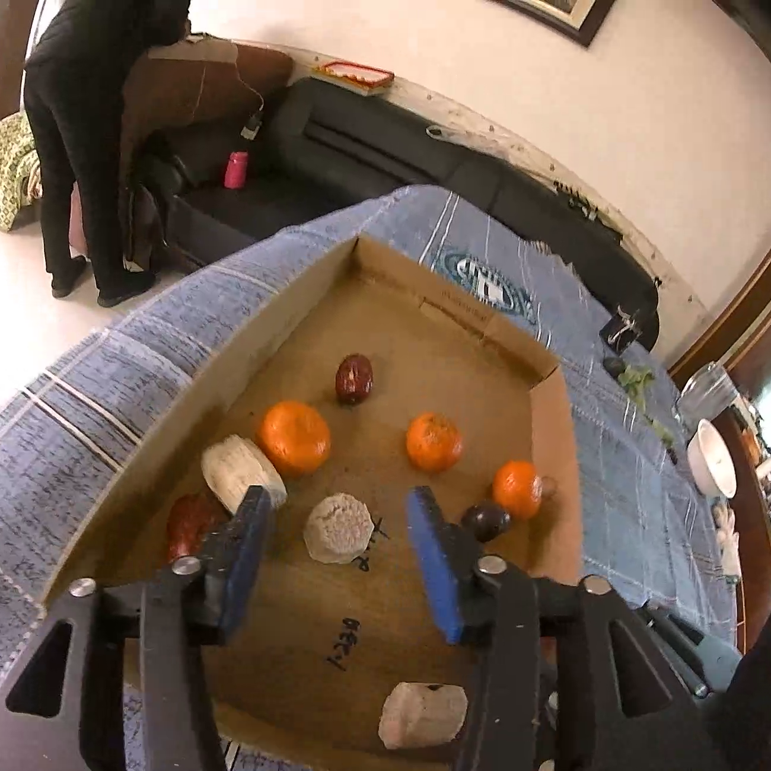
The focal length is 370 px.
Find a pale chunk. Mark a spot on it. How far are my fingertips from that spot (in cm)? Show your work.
Where the fingertips would meet: at (339, 494), depth ≈ 13.1 cm
Pale chunk: at (339, 526), depth ≈ 14.1 cm
Ahead = object depth - fingertip depth = 14.1 - 13.1 = 1.0 cm
Right of the fingertips ≈ 0.0 cm
Down from the fingertips ≈ 1.7 cm
Total distance = sqrt(ahead^2 + right^2 + down^2) = sqrt(1.0^2 + 0.0^2 + 1.7^2) = 2.0 cm
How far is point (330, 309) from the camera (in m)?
0.251
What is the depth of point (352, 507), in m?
0.148
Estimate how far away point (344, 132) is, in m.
1.169
